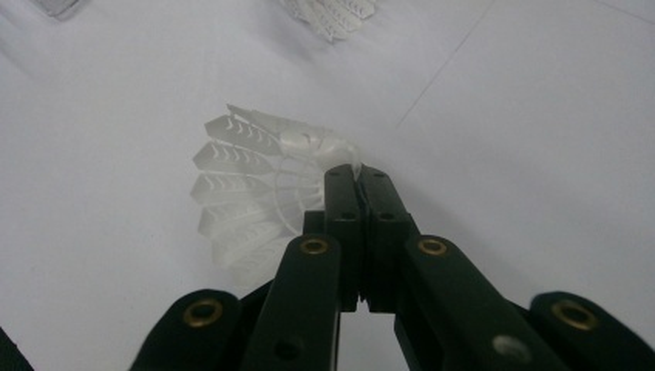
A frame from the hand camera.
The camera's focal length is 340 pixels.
Input: Measure the spot at (196, 65) to the spot at (504, 231), straight line. Measure in centimetres.
Output: approx. 20 cm
Input: Camera distance of the spot at (196, 65), in centimetres?
Output: approx. 21 cm
Input: What is the true 3D distance from the spot at (417, 119) to the spot at (113, 132), in centimetres?
Output: approx. 18 cm
Input: How far does the camera sit from the spot at (504, 231), in centimetres?
Output: approx. 16 cm
Input: What's the camera's distance to the spot at (113, 132), in centimetres?
Output: approx. 20 cm
